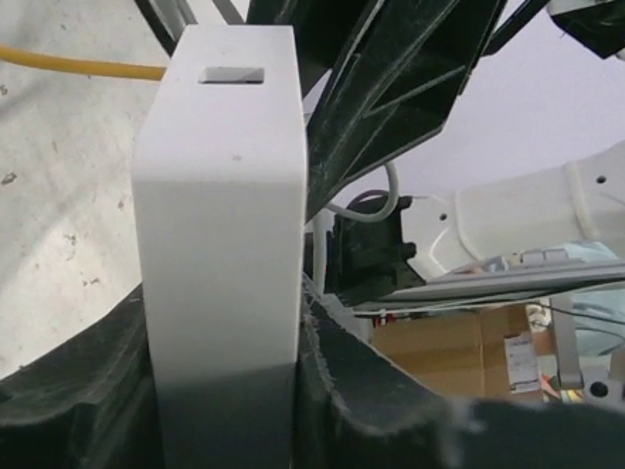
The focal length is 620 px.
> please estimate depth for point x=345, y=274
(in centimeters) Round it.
56 cm
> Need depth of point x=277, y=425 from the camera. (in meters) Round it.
0.10 m
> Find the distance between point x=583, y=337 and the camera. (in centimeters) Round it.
95 cm
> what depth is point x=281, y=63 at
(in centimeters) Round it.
11 cm
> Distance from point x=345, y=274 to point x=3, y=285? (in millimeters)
330 mm
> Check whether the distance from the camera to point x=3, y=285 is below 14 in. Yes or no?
Yes
